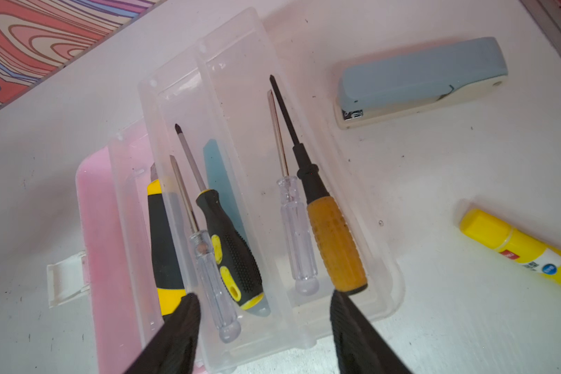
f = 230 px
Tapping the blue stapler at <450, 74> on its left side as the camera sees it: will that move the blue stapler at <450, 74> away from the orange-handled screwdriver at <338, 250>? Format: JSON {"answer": "yes"}
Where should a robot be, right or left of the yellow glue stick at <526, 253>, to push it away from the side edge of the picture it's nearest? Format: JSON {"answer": "right"}
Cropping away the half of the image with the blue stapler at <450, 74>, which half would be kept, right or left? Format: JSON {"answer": "left"}
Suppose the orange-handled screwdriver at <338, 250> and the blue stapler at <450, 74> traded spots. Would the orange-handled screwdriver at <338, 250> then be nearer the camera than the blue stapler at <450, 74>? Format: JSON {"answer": "no"}
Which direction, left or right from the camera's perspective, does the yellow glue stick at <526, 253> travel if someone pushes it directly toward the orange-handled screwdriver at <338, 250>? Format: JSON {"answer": "left"}
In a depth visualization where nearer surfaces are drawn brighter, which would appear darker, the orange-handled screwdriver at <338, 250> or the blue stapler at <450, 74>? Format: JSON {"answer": "the blue stapler"}
